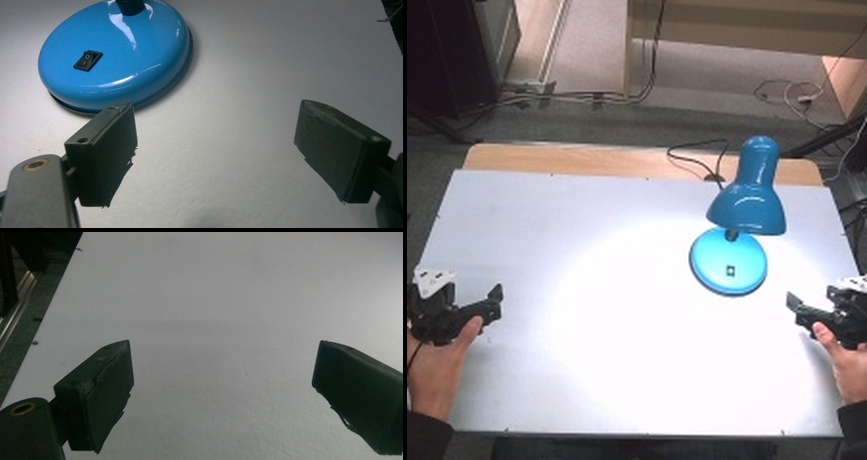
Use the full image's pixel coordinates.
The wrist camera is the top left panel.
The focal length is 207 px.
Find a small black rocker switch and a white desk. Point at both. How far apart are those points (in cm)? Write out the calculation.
Small black rocker switch: at (87, 60), depth ≈ 16.8 cm
White desk: at (265, 61), depth ≈ 18.6 cm
Gap in the image plane ≈ 15.1 cm
Depth gap = 18.6 - 16.8 = 1.8 cm
Distance = √(gap in the image plane² + depth gap²) = √(15.1² + 1.8²) = 15.2 cm
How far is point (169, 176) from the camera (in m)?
0.138
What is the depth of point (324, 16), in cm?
21.4
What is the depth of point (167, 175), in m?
0.139
